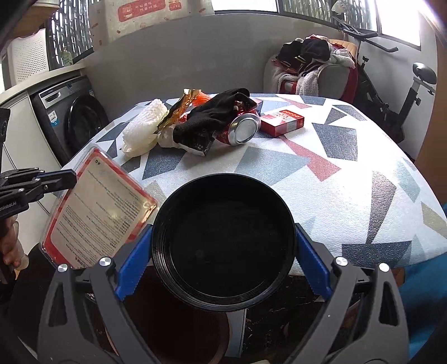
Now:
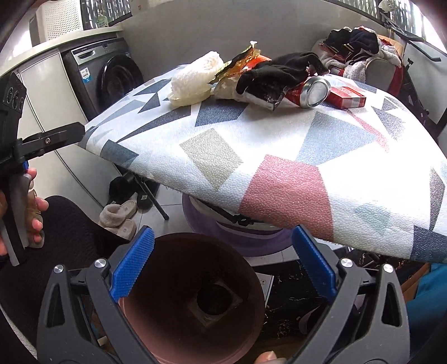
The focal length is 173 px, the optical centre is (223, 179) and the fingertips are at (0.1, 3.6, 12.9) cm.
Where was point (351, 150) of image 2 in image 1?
[278, 181]
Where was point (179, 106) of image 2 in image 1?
[131, 157]
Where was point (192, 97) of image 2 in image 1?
[141, 148]
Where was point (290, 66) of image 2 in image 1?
[219, 109]
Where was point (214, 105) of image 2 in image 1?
[159, 154]
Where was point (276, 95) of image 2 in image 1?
[205, 142]
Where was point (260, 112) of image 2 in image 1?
[196, 157]
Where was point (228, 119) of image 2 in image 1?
[168, 170]
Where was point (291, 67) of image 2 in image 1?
[220, 109]
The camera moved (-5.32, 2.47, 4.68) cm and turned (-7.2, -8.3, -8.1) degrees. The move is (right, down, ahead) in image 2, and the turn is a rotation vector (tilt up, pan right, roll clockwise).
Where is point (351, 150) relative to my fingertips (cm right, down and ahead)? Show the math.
Same point in image 1: (278, 181)
Lens distortion: too large to triangulate
Estimated depth ≈ 16.5 cm
Right of the camera ≈ 15.5 cm
Down from the camera ≈ -3.6 cm
From the fingertips = (right, down, depth) - fingertips = (15.5, -3.6, 16.5) - (0.1, 3.6, 12.9) = (15.4, -7.2, 3.6) cm
Would the fingertips close on that exact spot? no
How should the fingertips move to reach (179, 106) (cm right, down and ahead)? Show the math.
Same point in image 1: (131, 157)
Lens distortion: too large to triangulate
Estimated depth ≈ 30.2 cm
Right of the camera ≈ -8.5 cm
Down from the camera ≈ -14.1 cm
From the fingertips = (right, down, depth) - fingertips = (-8.5, -14.1, 30.2) - (0.1, 3.6, 12.9) = (-8.6, -17.7, 17.3) cm
Would the fingertips close on that exact spot? no
